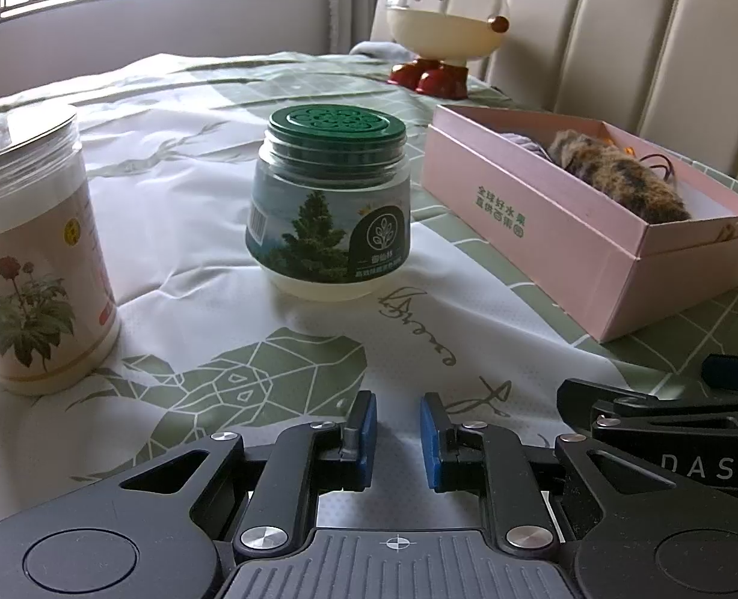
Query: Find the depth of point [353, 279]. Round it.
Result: About 8 in.
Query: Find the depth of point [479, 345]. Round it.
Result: About 8 in.
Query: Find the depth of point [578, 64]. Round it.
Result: About 25 in.
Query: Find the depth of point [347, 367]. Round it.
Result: About 7 in.
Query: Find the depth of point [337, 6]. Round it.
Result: About 67 in.
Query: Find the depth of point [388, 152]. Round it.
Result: About 8 in.
